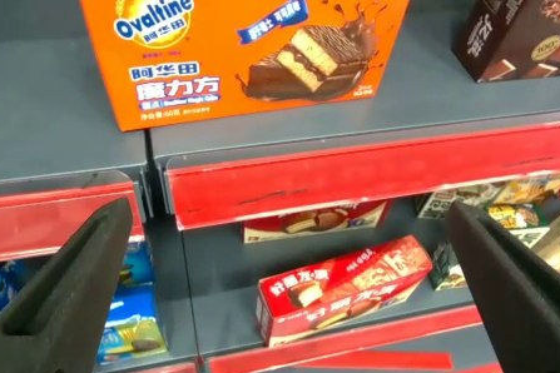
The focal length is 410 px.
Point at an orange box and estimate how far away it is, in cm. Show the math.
Location: (204, 58)
Edge pixels: (99, 65), (385, 65)
Size in pixels = 385 - 99 = 286 px
Real size ≈ 17.3 cm
Depth = focal length · real size / size in pixels = 410 · 17.3 / 286 = 24.8 cm
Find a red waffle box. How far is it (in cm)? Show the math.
Location: (330, 292)
Edge pixels: (257, 316), (430, 262)
Size in pixels = √((430 - 257)² + (316 - 262)²) = 181 px
Real size ≈ 25.5 cm
Depth = focal length · real size / size in pixels = 410 · 25.5 / 181 = 57.8 cm
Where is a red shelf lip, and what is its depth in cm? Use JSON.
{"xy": [229, 192], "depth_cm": 25.9}
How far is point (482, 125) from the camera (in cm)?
28.0
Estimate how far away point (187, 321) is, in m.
0.603
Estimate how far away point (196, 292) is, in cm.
62.8
